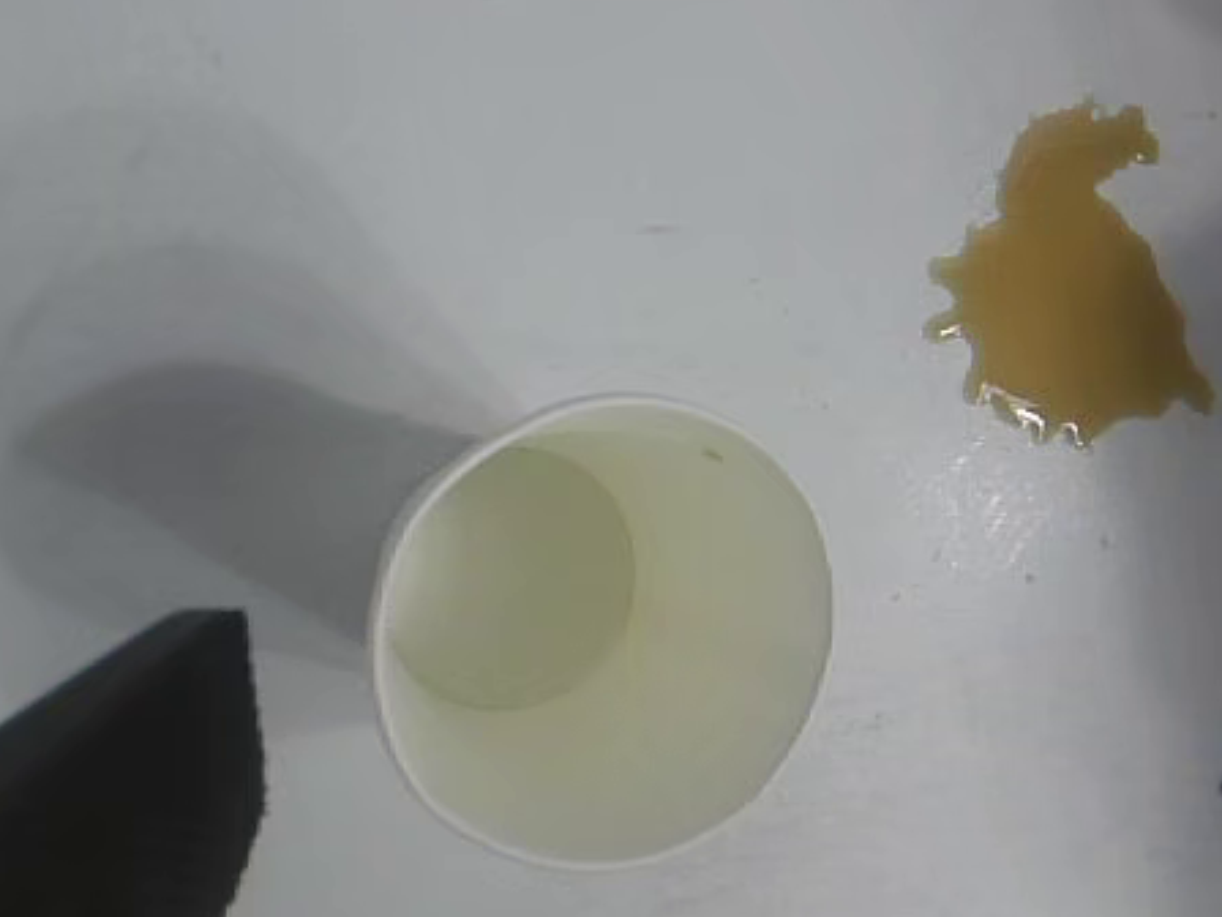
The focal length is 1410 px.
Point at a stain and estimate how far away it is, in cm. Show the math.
Location: (1067, 320)
Opposite edges: (1020, 136), (1088, 440)
Size in pixels = sqrt((1088 - 1020)^2 + (440 - 136)^2) = 312 px
True size: about 7.1 cm
Distance = focal length * true size / size in pixels = 1410 * 7.1 / 312 = 32.1 cm
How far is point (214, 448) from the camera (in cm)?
25.0
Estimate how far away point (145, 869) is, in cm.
10.2
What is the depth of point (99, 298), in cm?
24.3
